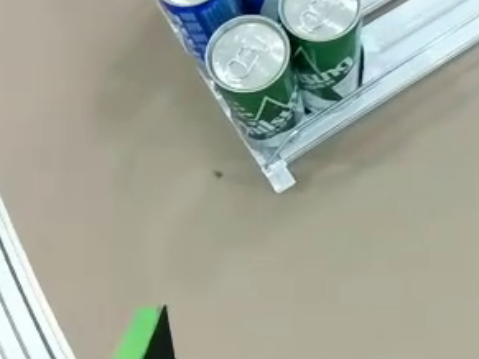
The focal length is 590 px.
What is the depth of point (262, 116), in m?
0.394
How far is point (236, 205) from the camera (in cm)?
47.7
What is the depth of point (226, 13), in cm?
39.5
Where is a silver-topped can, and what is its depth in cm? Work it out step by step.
Location: (249, 50)
Endpoints: (225, 99), (288, 63)
Apparent size = √((288 − 225)² + (99 − 63)²) = 73 px
Actual size ≈ 4.5 cm
Depth = focal length × actual size / apparent size = 590 × 4.5 / 73 = 36.4 cm
